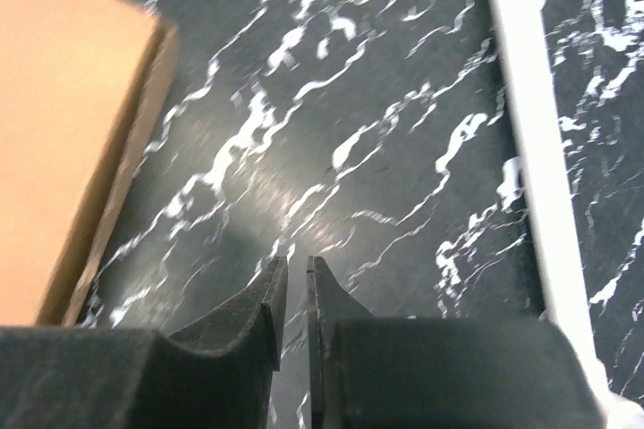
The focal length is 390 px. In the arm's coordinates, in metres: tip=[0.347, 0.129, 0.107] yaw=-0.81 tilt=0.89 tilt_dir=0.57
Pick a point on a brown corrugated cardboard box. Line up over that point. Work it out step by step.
Brown corrugated cardboard box: at (55, 67)
Going straight down, the gripper lands at: (267, 247)
Error right in the image ≈ -0.092 m
Error up in the image ≈ 0.079 m
Image right, in the arm's axes = (cos(yaw), sin(yaw)) = (cos(-0.81), sin(-0.81)) = (0.689, -0.724)
Image up, in the arm's axes = (-sin(yaw), cos(yaw)) = (0.724, 0.689)
Move = error right × image right + error up × image up = -0.092 × (0.689, -0.724) + 0.079 × (0.724, 0.689) = (-0.006, 0.121) m
Goal = tip + move = (0.347, 0.129) + (-0.006, 0.121) = (0.341, 0.250) m
Length of the move = √((-0.006)² + 0.121²) = 0.121 m
Lined up before the move (within 0.02 m)? 0.121 ≥ 0.02, so no
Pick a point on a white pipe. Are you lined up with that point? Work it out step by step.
White pipe: at (524, 58)
Going straight down, the gripper lands at: (267, 247)
Error right in the image ≈ 0.163 m
Error up in the image ≈ 0.121 m
Image right, in the arm's axes = (cos(yaw), sin(yaw)) = (cos(-0.81), sin(-0.81)) = (0.689, -0.724)
Image up, in the arm's axes = (-sin(yaw), cos(yaw)) = (0.724, 0.689)
Move = error right × image right + error up × image up = 0.163 × (0.689, -0.724) + 0.121 × (0.724, 0.689) = (0.200, -0.035) m
Goal = tip + move = (0.347, 0.129) + (0.200, -0.035) = (0.547, 0.094) m
Length of the move = √(0.200² + (-0.035)²) = 0.203 m
Lined up (within 0.02 m)? 0.203 ≥ 0.02, so no
